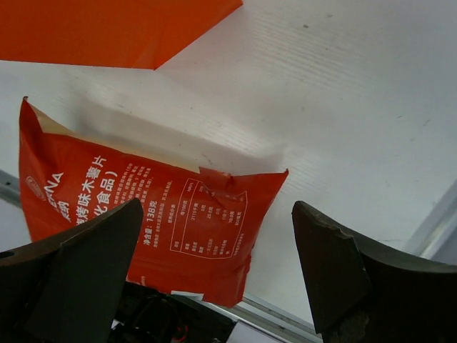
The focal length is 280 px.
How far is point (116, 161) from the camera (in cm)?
25.0
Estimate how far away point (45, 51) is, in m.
0.151
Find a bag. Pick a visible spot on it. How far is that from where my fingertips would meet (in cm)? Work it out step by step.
Where the fingertips would meet: pixel (216, 207), depth ≈ 14.9 cm
Bag: pixel (203, 214), depth ≈ 23.8 cm
Ahead = object depth − fingertip depth = 23.8 − 14.9 = 8.9 cm
Right of the fingertips ≈ -1.5 cm
Down from the fingertips ≈ 1.6 cm
Total distance = √(ahead² + right² + down²) = √(8.9² + (-1.5)² + 1.6²) = 9.2 cm
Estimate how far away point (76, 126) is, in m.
0.337
